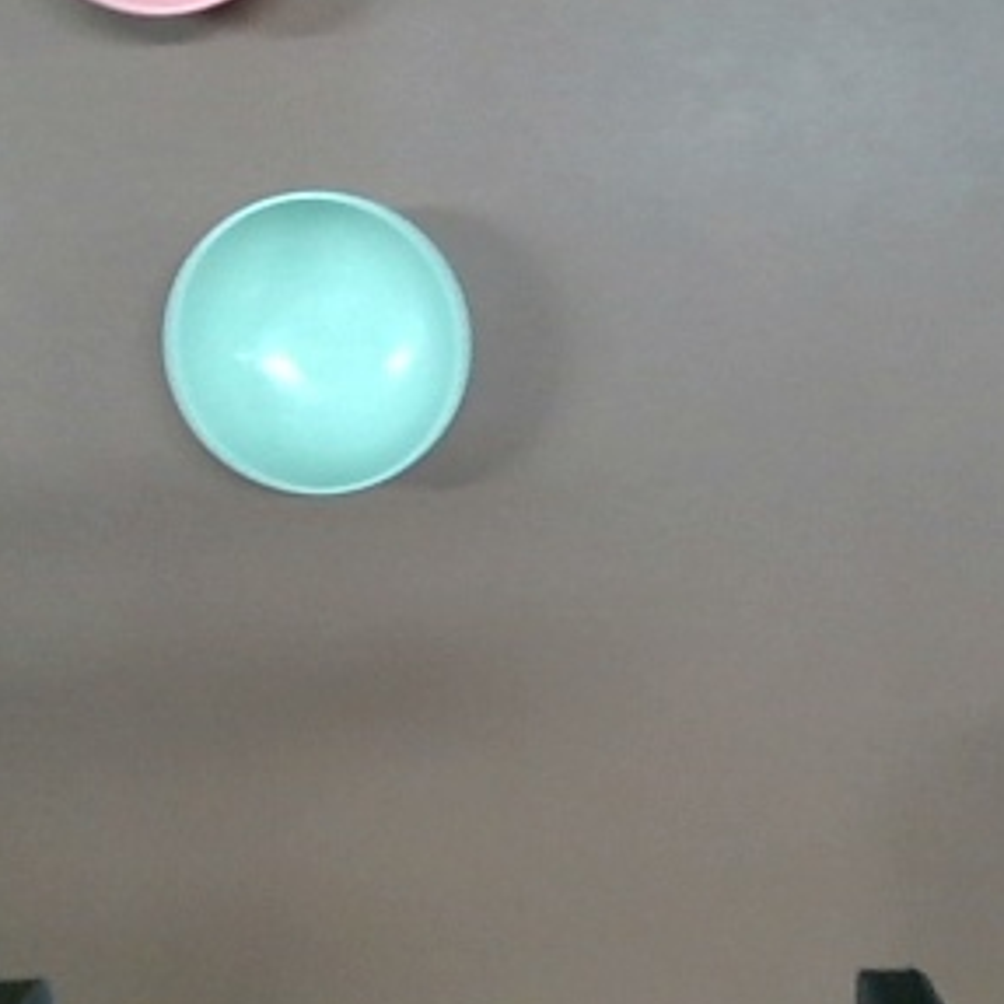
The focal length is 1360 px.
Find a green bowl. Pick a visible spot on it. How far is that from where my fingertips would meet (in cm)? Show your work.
Where the fingertips would meet: pixel (462, 991), depth ≈ 16.4 cm
Green bowl: pixel (313, 327), depth ≈ 65.4 cm
Ahead = object depth - fingertip depth = 65.4 - 16.4 = 49.0 cm
Right of the fingertips ≈ -10.4 cm
Down from the fingertips ≈ -14.3 cm
Straight-line distance = sqrt(ahead^2 + right^2 + down^2) = sqrt(49.0^2 + (-10.4)^2 + (-14.3)^2) = 52.1 cm
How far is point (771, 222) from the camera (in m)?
0.645
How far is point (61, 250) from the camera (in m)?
0.660
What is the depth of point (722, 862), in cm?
70.5
